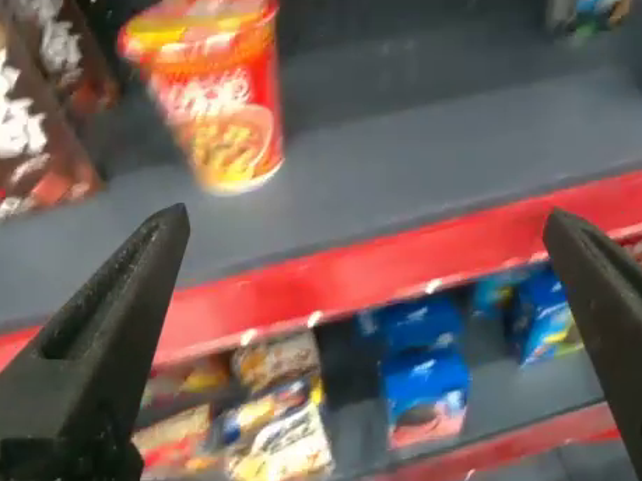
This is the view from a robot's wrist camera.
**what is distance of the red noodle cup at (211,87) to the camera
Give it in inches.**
Somewhere near 9.9 inches.

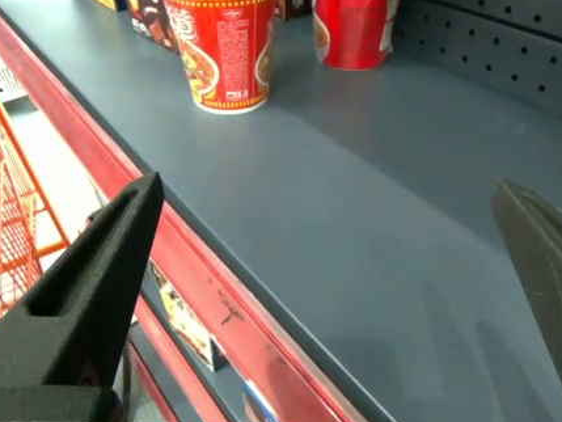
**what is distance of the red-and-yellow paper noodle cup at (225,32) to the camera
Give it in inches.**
Somewhere near 13.3 inches.

